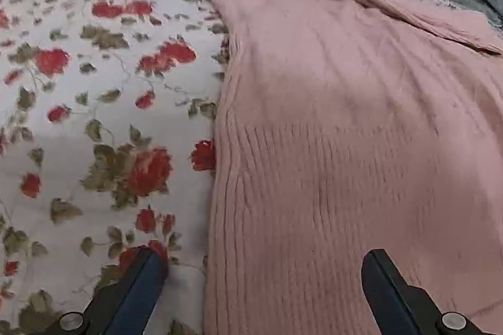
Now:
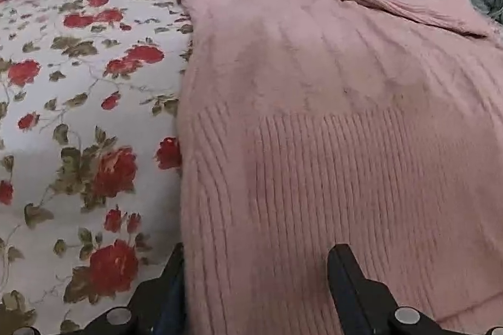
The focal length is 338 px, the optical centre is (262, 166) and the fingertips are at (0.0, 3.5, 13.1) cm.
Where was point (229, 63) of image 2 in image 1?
[264, 68]
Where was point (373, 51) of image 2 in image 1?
[398, 64]
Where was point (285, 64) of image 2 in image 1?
[318, 73]
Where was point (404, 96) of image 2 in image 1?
[426, 113]
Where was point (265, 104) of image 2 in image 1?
[299, 112]
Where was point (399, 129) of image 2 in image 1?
[419, 145]
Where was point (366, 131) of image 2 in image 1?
[391, 144]
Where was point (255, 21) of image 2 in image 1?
[287, 26]
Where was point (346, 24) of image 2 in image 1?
[371, 34]
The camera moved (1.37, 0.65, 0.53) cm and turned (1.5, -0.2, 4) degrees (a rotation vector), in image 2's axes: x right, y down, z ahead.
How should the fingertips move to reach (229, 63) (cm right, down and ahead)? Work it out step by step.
In image 1: (264, 68)
Lens distortion: small
Corrected for the turn = (264, 68) rotated by (-1.5, 0.2, -4) degrees = (259, 78)
Disparity in x = 259 - 229 = 30 px
Pixels from centre = 259 - 262 = -3 px
Depth = (focal length * move right - pixels from centre * move ahead) / disparity = (338 * 1.37 - (-3) * 0.53) / 30 = (463.06 - (-1.59)) / 30 = 464.65 / 30 = 15.5 cm
Right of the camera: about -1.6 cm
Down from the camera: about -4.9 cm
From the fingertips = (right, down, depth) - fingertips = (-1.6, -4.9, 15.5) - (0.0, 3.5, 13.1) = (-1.6, -8.4, 2.4) cm
Between the fingers? no
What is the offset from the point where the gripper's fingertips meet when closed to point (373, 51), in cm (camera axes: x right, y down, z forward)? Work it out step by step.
In image 1: (398, 64)
Lens distortion: too large to triangulate
Depth: about 18.4 cm
Right of the camera: about 6.5 cm
Down from the camera: about -6.8 cm
From the fingertips = (right, down, depth) - fingertips = (6.5, -6.8, 18.4) - (0.0, 3.5, 13.1) = (6.5, -10.3, 5.3) cm
Between the fingers? no
